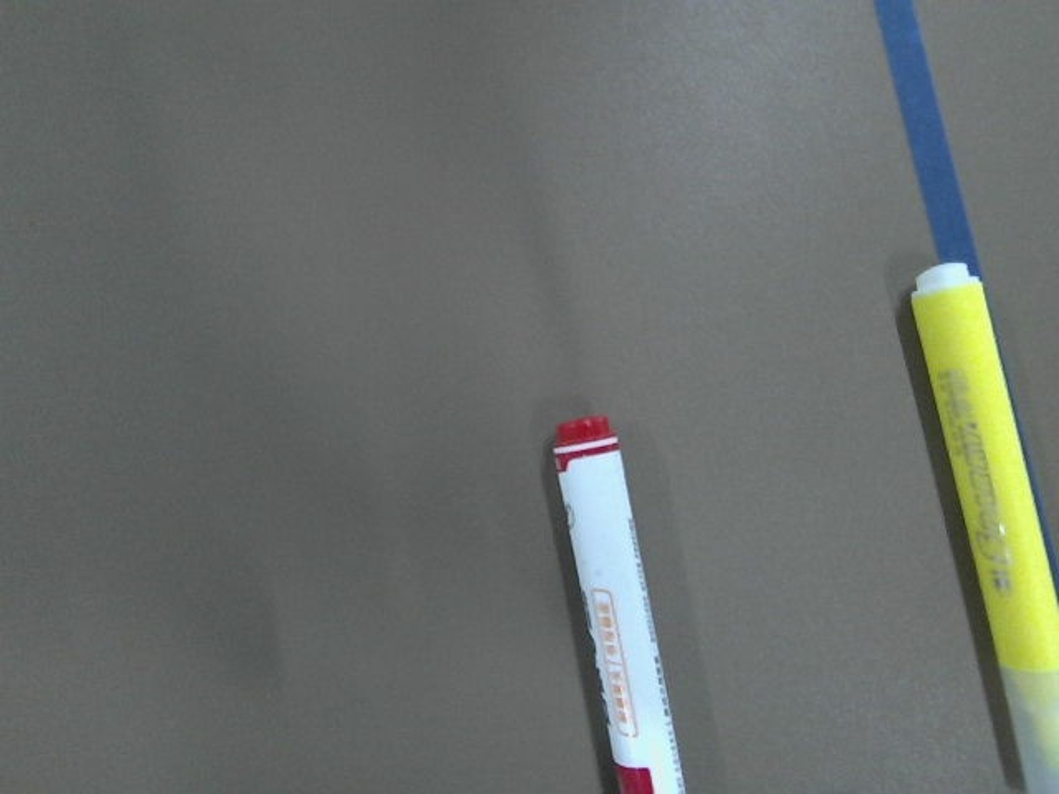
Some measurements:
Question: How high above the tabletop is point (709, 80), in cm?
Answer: 0.0 centimetres

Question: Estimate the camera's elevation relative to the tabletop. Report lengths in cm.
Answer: 18.3 centimetres

